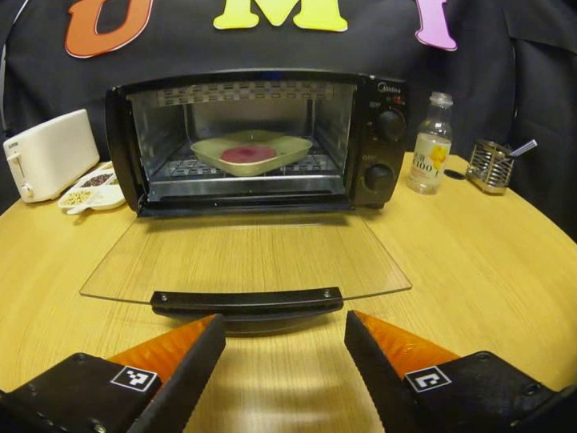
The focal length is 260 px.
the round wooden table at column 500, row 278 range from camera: 222 mm
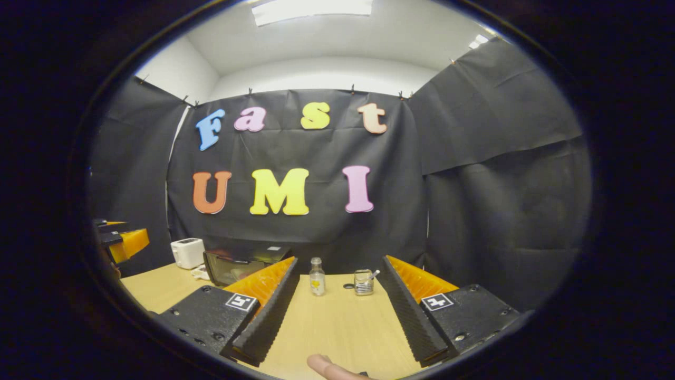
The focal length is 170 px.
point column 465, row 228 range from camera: 689 mm
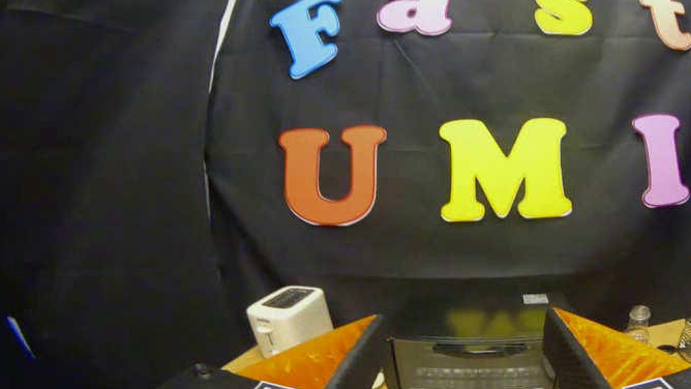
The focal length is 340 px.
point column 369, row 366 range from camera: 123 mm
